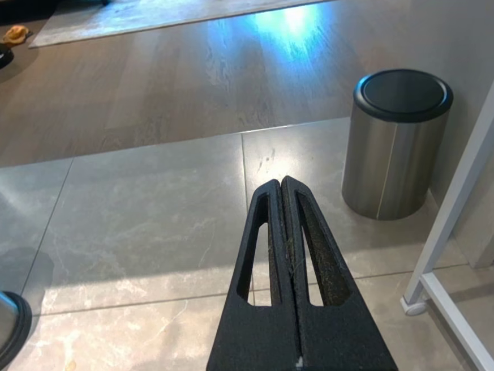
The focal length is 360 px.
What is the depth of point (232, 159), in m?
1.136
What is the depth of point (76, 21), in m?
2.046
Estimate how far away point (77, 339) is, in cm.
82.2
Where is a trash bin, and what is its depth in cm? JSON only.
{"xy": [402, 97], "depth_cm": 76.1}
